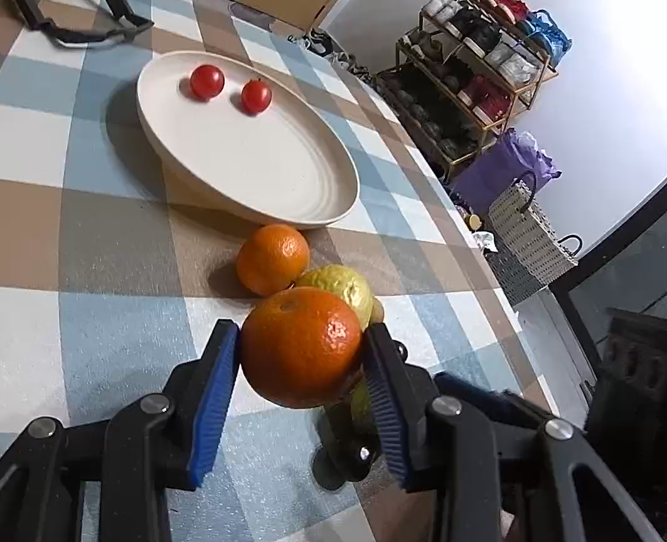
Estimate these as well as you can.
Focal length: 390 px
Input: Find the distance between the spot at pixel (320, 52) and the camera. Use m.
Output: approx. 2.323 m
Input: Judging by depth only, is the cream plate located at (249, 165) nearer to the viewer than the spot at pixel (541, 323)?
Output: yes
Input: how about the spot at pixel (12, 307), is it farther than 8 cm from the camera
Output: yes
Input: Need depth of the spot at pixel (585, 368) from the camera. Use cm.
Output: approx. 224.6 cm
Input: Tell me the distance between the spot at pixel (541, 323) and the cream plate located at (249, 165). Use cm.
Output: approx. 240.0 cm
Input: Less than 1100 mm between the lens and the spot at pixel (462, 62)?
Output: no
